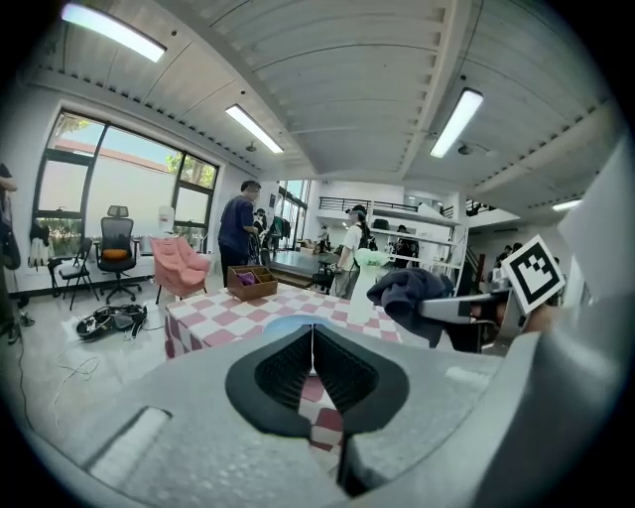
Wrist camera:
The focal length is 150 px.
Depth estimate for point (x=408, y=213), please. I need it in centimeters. 250 cm
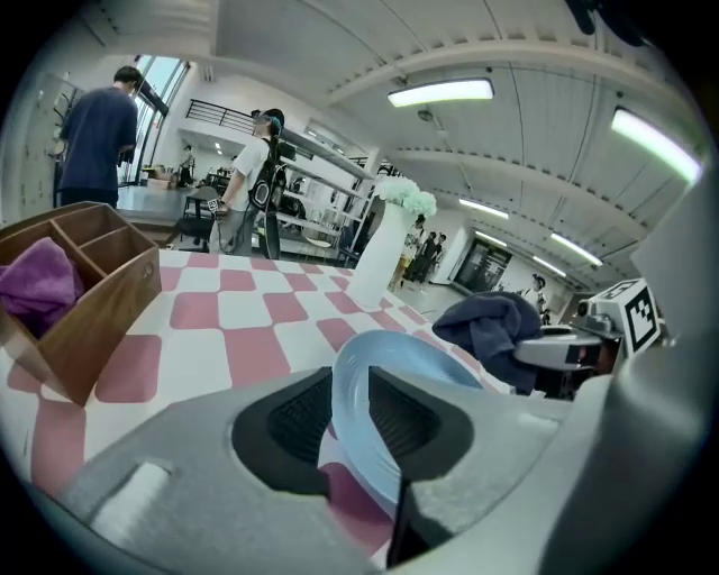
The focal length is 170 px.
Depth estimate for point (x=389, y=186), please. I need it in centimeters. 32 cm
